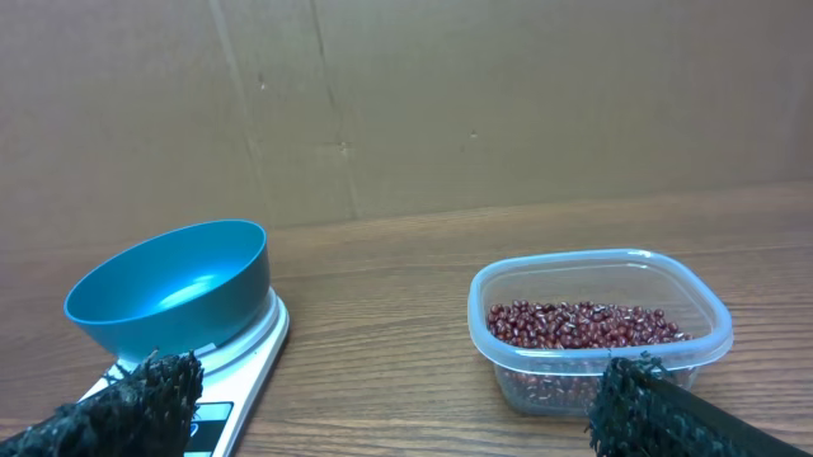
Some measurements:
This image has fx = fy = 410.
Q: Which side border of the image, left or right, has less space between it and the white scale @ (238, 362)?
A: Left
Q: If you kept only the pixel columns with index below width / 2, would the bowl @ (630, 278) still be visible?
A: No
